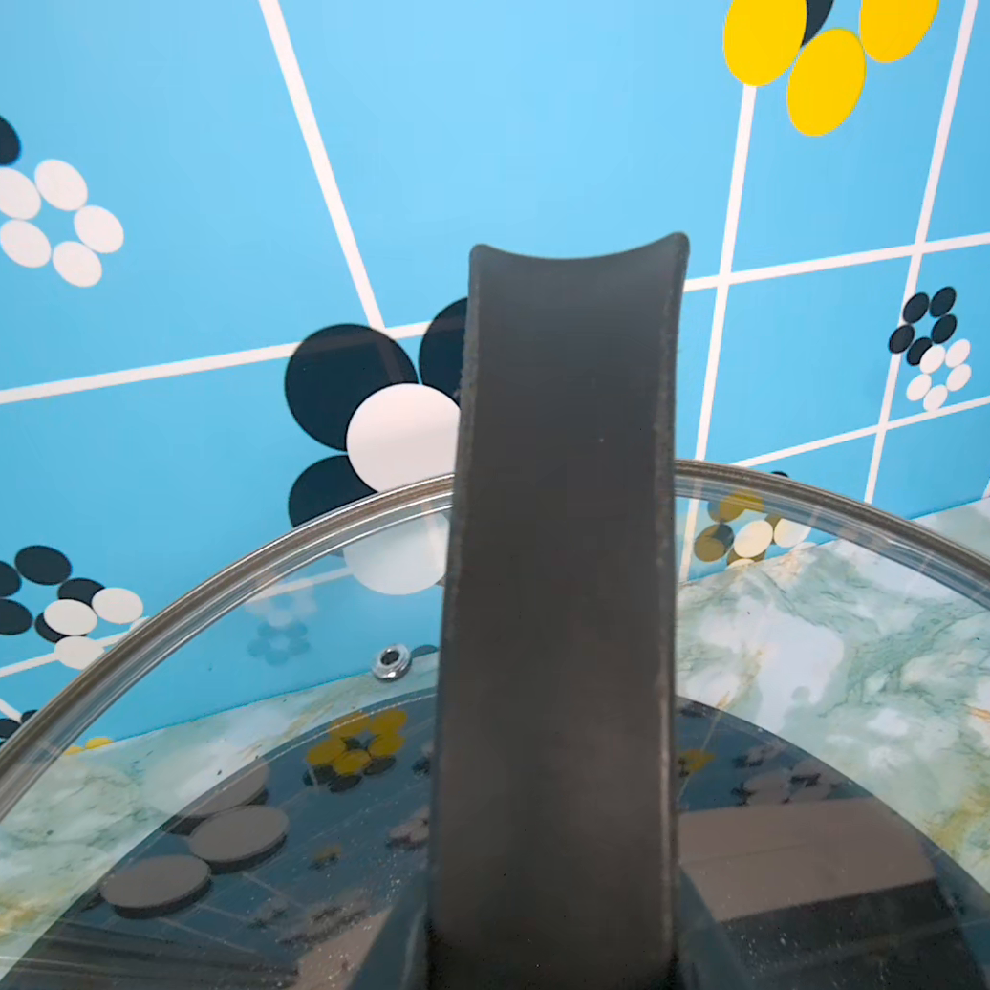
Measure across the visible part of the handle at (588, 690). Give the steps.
True size ≈ 3.4 cm
Edge pixels: (438, 690), (674, 690)
Apparent size = 674 - 438 = 236 px
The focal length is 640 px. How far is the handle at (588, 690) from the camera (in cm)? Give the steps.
Depth = focal length * true size / apparent size = 640 * 3.4 / 236 = 9.2 cm
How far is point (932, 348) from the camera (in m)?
0.343
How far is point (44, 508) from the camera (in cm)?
27.2
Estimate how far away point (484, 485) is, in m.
0.104
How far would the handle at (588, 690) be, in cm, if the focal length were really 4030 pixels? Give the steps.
Depth = focal length * true size / apparent size = 4030 * 3.4 / 236 = 58.1 cm
